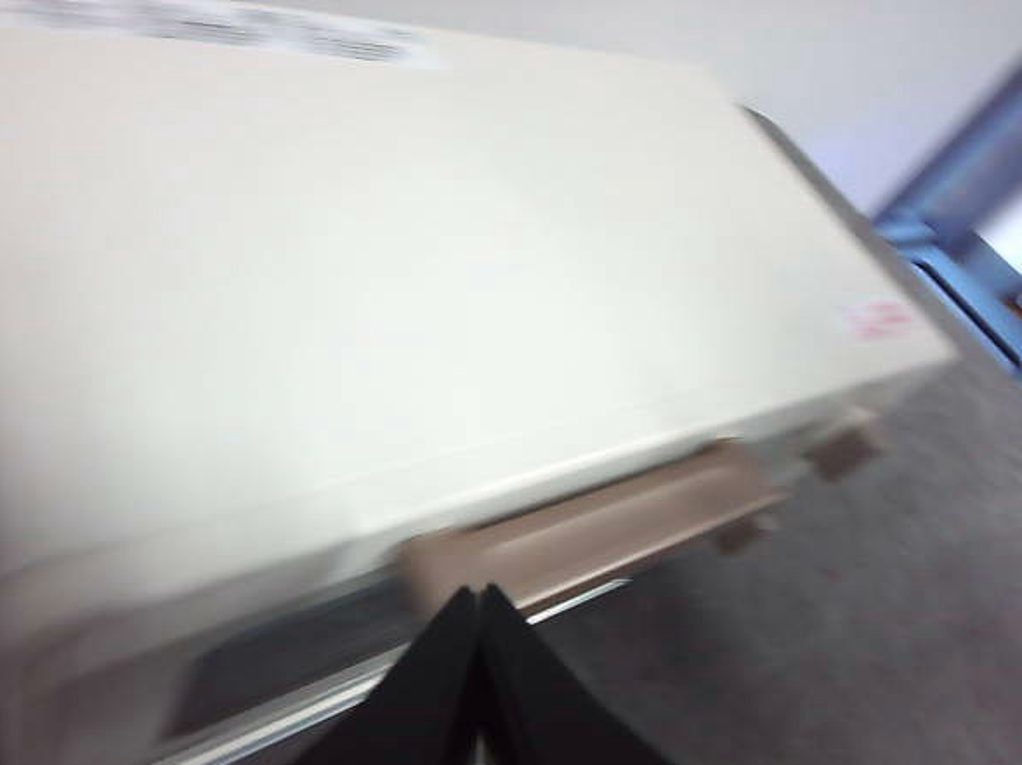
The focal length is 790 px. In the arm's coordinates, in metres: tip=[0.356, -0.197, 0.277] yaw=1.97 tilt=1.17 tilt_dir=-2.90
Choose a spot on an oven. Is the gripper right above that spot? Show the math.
Oven: pixel (344, 262)
Where the gripper would land: (406, 719)
Offset right in the image ~ -0.030 m
Offset up in the image ~ 0.120 m
Image right, in the arm's axes = (cos(yaw), sin(yaw)) = (cos(1.97), sin(1.97)) = (-0.389, 0.921)
Image up, in the arm's axes = (-sin(yaw), cos(yaw)) = (-0.921, -0.389)
Move = offset right * image right + offset up * image up = -0.030 * (-0.389, 0.921) + 0.120 * (-0.921, -0.389) = (-0.099, -0.074) m
New position = tip + move = (0.356, -0.197) + (-0.099, -0.074) = (0.257, -0.271) m
Distance to move = sqrt((-0.099)**2 + (-0.074)**2) = 0.124 m
Lined up (within 0.02 m)? 0.124 >= 0.02, so no
